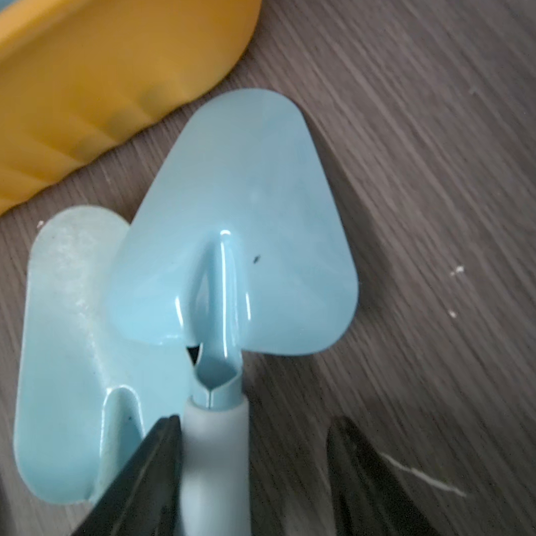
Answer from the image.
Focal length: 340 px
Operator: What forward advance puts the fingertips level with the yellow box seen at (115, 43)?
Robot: Around 3 centimeters to go.
